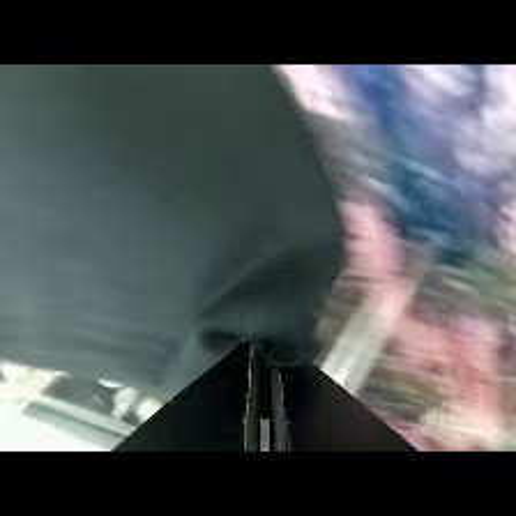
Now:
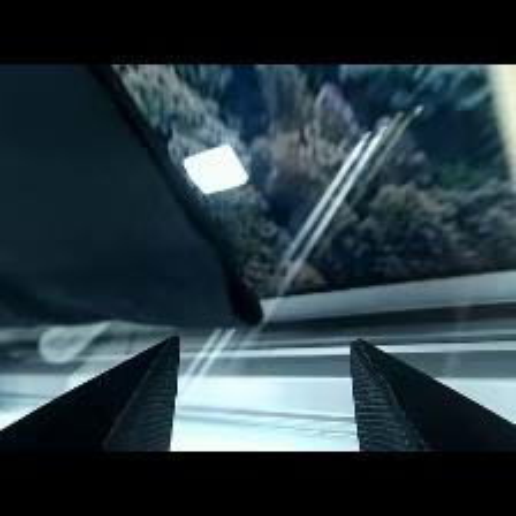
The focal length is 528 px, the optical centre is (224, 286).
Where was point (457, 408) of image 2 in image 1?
on the gripper
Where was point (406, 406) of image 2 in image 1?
on the gripper
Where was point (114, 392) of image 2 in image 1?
on the gripper
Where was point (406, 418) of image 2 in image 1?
on the gripper
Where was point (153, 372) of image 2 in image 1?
on the gripper
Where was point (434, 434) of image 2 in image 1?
on the gripper
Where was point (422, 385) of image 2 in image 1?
on the gripper
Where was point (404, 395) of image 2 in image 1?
on the gripper
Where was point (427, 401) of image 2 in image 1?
on the gripper
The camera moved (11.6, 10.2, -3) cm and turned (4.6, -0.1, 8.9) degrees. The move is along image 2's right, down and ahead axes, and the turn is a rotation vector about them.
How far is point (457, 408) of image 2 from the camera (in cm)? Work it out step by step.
In image 1: it moves with the camera, so can't triangulate
Depth by eye ≈ 12.0 cm
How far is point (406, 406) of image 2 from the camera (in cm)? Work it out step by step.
In image 1: it moves with the camera, so can't triangulate
Depth by eye ≈ 13.5 cm
